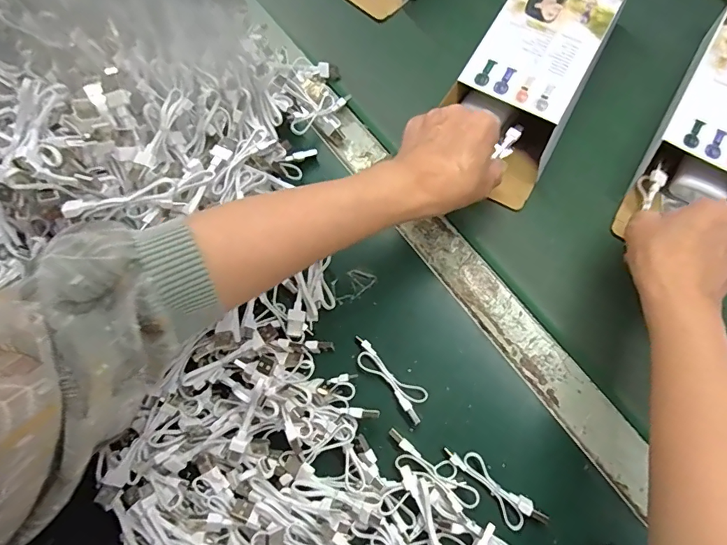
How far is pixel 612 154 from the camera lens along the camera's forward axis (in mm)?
414

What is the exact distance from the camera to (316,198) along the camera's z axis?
27.8 centimetres

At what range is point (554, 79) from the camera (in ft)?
1.253

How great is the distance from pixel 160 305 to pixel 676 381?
28.8 cm

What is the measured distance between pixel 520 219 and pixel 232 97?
26.9 centimetres

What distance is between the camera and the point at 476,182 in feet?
1.023

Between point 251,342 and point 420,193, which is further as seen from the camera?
point 251,342

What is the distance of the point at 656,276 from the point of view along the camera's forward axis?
0.885 feet

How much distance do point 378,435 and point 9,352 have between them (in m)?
0.234

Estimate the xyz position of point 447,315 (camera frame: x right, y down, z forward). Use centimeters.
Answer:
(7.2, 3.7, 37.2)

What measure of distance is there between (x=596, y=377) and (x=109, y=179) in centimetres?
39.6

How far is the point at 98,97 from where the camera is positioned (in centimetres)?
32.3

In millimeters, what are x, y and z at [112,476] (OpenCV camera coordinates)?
(-174, 143, 325)

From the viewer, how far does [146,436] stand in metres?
0.335

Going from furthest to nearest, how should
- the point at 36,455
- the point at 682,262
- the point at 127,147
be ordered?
1. the point at 127,147
2. the point at 682,262
3. the point at 36,455

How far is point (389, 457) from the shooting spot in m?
0.336

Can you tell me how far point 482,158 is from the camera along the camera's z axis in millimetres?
313

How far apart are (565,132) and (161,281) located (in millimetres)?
384

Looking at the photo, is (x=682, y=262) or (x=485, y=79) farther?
(x=485, y=79)

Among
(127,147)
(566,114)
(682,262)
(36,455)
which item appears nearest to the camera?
(36,455)

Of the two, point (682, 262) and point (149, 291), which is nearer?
point (149, 291)

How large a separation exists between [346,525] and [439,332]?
0.519 ft

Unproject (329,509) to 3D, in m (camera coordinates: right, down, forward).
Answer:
(-0.022, 0.163, 0.307)
